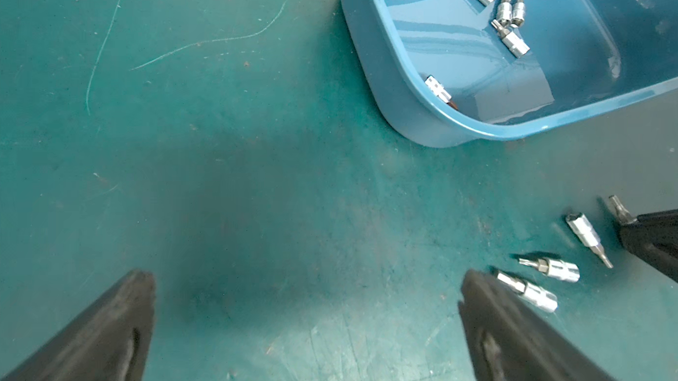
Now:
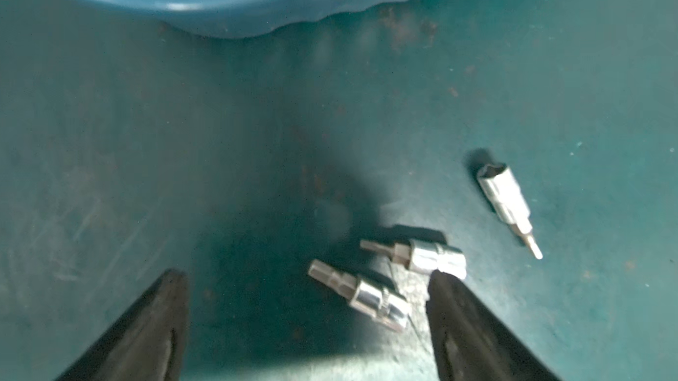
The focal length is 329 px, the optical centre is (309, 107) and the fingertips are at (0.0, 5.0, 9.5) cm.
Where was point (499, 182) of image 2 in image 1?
[579, 222]
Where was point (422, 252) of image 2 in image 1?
[554, 263]
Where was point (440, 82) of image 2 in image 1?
[534, 170]
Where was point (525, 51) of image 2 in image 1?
[570, 154]
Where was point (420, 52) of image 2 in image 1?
[520, 153]
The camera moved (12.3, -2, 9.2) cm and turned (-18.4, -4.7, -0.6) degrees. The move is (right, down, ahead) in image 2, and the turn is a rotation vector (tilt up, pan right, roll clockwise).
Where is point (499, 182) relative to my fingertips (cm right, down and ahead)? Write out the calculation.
Same point in image 1: (579, 222)
Lens distortion: small
Corrected for the turn = (579, 222) rotated by (18.4, 4.7, 0.6) degrees = (608, 119)
Shift in x = 608 - 499 = 109 px
Pixels from centre = 608 - 309 = 299 px
Depth = (focal length * move right - pixels from centre * move ahead) / shift = (329 * 12.3 - 299 * 9.2) / 109 = (4046.7 - 2750.8) / 109 = 1295.9 / 109 = 11.9 cm
Right of the camera: about 6.9 cm
Down from the camera: about 2.5 cm
From the fingertips = (right, down, depth) - fingertips = (6.9, 2.5, 11.9) - (0.0, 5.0, 9.5) = (6.9, -2.5, 2.4) cm
Between the fingers? no
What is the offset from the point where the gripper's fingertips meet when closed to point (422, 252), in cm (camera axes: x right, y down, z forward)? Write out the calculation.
Same point in image 1: (554, 263)
Lens distortion: small
Corrected for the turn = (554, 263) rotated by (18.4, 4.7, 0.6) degrees = (571, 155)
Shift in x = 571 - 422 = 149 px
Pixels from centre = 571 - 309 = 262 px
Depth = (focal length * move right - pixels from centre * move ahead) / shift = (329 * 12.3 - 262 * 9.2) / 149 = (4046.7 - 2410.4) / 149 = 1636.3 / 149 = 11.0 cm
Right of the camera: about 3.8 cm
Down from the camera: about 4.5 cm
From the fingertips = (right, down, depth) - fingertips = (3.8, 4.5, 11.0) - (0.0, 5.0, 9.5) = (3.8, -0.5, 1.5) cm
Between the fingers? no
